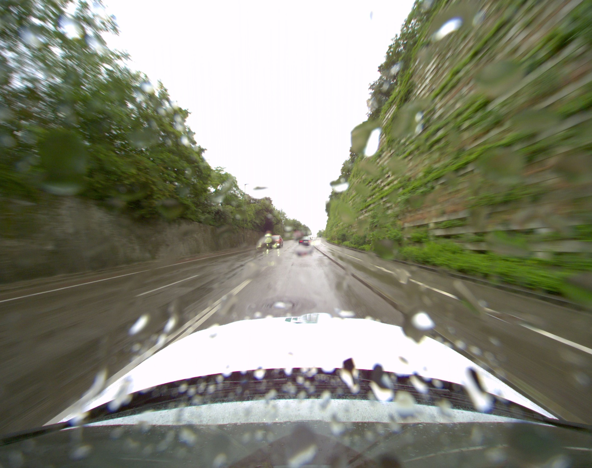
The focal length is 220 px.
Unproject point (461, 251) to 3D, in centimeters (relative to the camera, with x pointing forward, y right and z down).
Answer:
(819, 595, 67)

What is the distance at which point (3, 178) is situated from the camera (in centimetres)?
714

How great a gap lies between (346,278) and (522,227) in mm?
5107

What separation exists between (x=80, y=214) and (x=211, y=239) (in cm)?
1077

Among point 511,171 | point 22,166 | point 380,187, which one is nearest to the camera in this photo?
point 511,171

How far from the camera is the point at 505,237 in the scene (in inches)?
263

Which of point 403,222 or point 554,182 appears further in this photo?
point 403,222

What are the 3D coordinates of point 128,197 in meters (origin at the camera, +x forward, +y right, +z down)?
(12.01, -9.32, -1.89)

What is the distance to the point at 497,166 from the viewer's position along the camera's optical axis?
7.12m

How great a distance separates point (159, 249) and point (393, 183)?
16457mm

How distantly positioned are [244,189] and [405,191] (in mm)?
20580

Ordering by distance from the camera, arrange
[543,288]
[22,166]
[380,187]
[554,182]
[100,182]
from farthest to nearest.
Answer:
[380,187]
[100,182]
[22,166]
[554,182]
[543,288]

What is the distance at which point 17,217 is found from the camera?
7260 millimetres

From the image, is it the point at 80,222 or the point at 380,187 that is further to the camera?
the point at 380,187

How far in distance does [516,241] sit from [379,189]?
13770 mm

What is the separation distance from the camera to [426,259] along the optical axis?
877 centimetres

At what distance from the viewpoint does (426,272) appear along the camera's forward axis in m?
7.74

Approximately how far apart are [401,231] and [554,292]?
9.04 metres

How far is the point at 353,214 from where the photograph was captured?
1032 inches

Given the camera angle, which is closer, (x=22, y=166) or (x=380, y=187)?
(x=22, y=166)

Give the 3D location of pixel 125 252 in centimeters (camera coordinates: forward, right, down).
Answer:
(1093, -861, 94)

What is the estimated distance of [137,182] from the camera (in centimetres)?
1127

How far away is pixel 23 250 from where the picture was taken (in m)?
7.24
